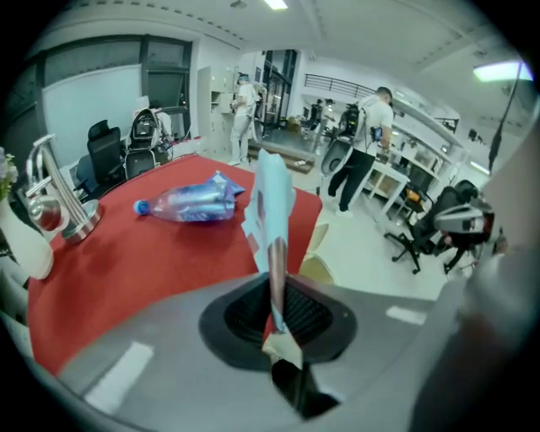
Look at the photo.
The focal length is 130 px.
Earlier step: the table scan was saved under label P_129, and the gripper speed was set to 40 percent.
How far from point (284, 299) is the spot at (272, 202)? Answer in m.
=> Around 0.080 m.
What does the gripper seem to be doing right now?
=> Picking up items from a table
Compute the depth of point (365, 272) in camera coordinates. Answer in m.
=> About 0.997 m.
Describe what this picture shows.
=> A gripper holds a light blue and white item near a red table with a clear bottle on it, while people stand in a bright room with office chairs behind.
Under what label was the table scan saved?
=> P_129
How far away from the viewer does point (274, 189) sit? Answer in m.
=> 0.106 m.
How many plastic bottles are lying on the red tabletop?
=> There is one plastic bottle on the red tabletop.
